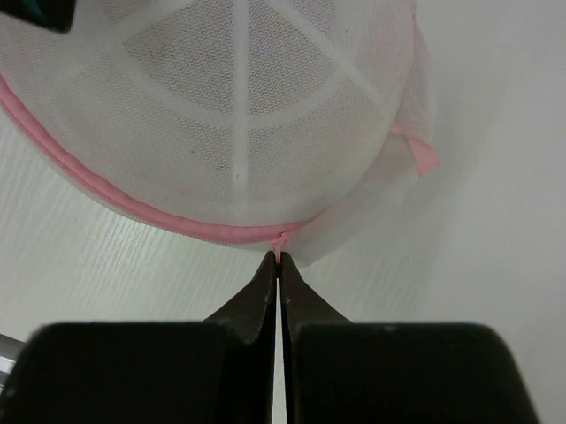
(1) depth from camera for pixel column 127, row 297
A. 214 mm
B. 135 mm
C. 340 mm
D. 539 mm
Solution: A
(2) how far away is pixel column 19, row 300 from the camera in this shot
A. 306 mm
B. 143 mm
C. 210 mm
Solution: C
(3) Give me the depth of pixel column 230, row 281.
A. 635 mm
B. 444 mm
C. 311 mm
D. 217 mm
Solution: D
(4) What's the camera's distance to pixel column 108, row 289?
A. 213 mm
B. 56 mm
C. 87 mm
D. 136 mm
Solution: A
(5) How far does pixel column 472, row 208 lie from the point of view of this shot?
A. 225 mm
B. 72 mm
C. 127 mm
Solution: A
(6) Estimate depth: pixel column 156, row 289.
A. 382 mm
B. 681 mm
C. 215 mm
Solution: C
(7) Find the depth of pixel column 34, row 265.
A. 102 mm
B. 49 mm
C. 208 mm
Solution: C
